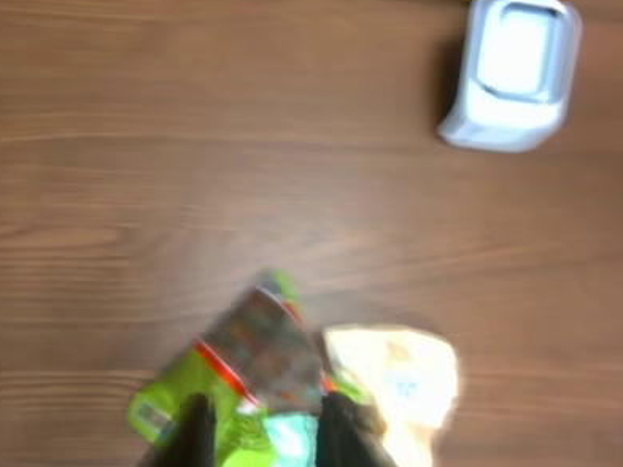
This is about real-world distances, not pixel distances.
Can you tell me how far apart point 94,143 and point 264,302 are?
215mm

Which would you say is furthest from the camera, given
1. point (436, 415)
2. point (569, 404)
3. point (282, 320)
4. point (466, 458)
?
point (569, 404)

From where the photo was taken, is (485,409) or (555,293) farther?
(555,293)

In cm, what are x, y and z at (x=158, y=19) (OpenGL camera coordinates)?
(-15.1, 21.0, -49.5)

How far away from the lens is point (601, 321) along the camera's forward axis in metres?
0.541

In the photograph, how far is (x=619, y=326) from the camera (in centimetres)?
54.4

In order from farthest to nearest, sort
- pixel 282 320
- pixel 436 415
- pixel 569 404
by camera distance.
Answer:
pixel 569 404
pixel 436 415
pixel 282 320

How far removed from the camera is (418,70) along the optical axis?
0.548 metres

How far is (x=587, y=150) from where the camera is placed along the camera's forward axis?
0.575 meters

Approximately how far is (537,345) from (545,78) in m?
0.251

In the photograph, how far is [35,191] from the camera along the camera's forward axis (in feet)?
1.440

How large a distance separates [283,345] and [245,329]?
0.044 meters

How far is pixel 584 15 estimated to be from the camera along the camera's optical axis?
23.85 inches

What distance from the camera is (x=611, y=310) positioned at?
54.6 centimetres

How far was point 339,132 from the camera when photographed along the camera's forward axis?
0.515 meters

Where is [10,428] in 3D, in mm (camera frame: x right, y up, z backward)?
(-250, -162, -401)

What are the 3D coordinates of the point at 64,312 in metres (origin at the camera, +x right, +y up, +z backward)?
(-0.215, -0.068, -0.426)

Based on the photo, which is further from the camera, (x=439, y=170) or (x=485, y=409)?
(x=439, y=170)

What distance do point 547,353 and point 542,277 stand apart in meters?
0.074

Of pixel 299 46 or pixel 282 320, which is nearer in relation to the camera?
pixel 282 320

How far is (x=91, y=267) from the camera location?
438 mm

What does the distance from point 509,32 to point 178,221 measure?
13.43 inches

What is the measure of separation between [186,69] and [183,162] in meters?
0.095
